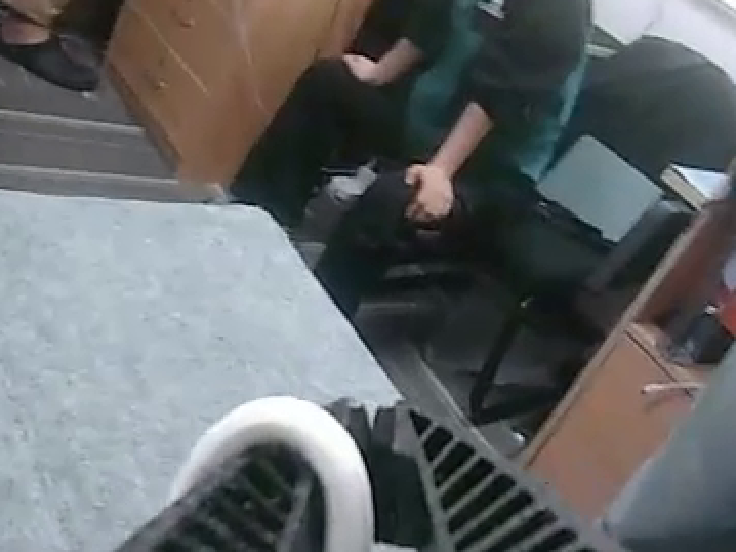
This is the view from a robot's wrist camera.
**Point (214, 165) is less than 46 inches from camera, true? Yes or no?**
No.

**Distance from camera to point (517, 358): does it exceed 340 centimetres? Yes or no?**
No.

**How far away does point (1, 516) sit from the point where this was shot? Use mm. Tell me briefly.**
Looking through the camera, point (1, 516) is about 511 millimetres away.

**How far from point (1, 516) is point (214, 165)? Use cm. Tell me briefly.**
The estimated distance from point (1, 516) to point (214, 165) is 159.4 centimetres.

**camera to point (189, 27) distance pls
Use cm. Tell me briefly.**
Looking through the camera, point (189, 27) is about 200.6 centimetres away.

